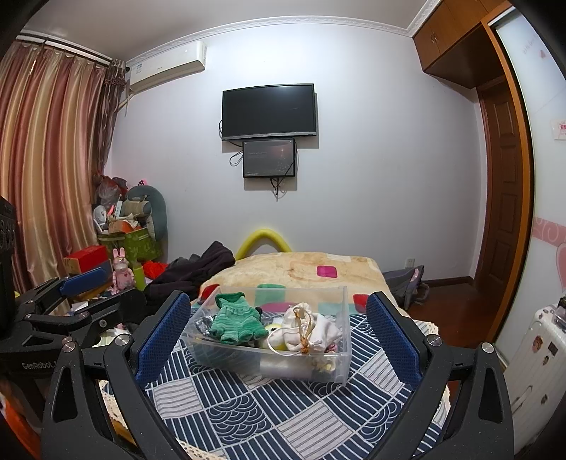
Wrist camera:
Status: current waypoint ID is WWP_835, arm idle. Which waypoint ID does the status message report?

Waypoint WWP_835.

What's the camera's distance to the spot at pixel (x=284, y=127)? Give it in metres. Leave out the unit.

1.49

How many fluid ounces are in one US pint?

There are 16 US fluid ounces in one US pint.

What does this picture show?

It shows a robot gripper's view of a table with a clear bin of assorted soft items in a high-ceilinged room.

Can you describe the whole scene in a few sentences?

A clear plastic bin holding fabric items sits on a table with a patterned cloth, with black gripper fingers in the foreground. Behind it is a pale wall with two dark screens and an air conditioner mounted high up. Striped curtains hang on the left, and a brown wooden door stands on the right.

Order the point seen at (x=301, y=265) and the green knitted doll garment seen at (x=237, y=318) by distance to the camera: which is closest?

green knitted doll garment

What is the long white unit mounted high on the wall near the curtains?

It is an air conditioner.

